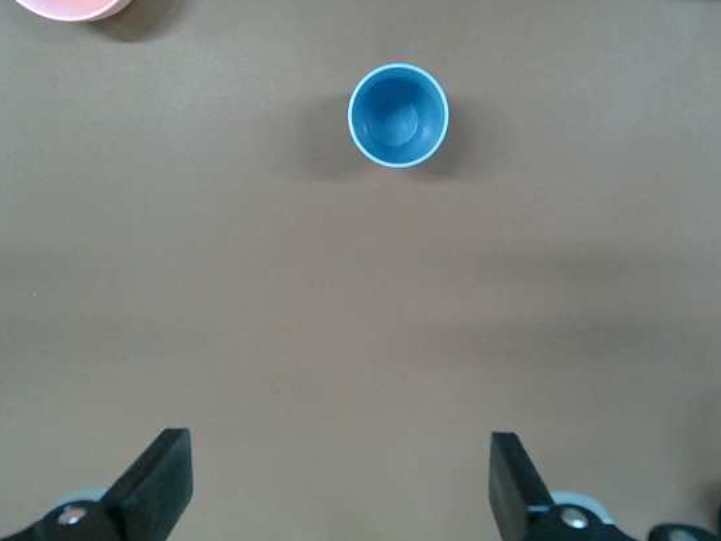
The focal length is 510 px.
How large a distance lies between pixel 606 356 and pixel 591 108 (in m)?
0.26

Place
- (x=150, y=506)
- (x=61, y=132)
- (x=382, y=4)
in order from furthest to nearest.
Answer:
(x=61, y=132) > (x=382, y=4) > (x=150, y=506)

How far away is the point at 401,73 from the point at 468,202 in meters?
0.16

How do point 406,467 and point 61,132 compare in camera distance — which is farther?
point 406,467

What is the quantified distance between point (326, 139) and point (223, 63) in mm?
121

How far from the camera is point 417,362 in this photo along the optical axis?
0.56m

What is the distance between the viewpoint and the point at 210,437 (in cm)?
59.3

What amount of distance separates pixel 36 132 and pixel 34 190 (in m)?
0.06

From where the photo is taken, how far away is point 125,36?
19.23 inches

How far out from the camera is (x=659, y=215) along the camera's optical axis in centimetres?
50.4

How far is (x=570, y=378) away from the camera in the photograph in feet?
1.81

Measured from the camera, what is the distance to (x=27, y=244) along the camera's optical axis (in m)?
0.55

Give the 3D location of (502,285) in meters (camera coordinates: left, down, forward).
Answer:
(-0.149, 0.016, 0.531)

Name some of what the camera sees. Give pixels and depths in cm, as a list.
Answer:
- upright cup (401, 116): 49.2 cm

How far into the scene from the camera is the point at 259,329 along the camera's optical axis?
55.6cm

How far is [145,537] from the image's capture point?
124 millimetres

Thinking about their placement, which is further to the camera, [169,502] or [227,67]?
[227,67]

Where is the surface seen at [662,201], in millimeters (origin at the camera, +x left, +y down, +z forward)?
(-305, -70, 500)
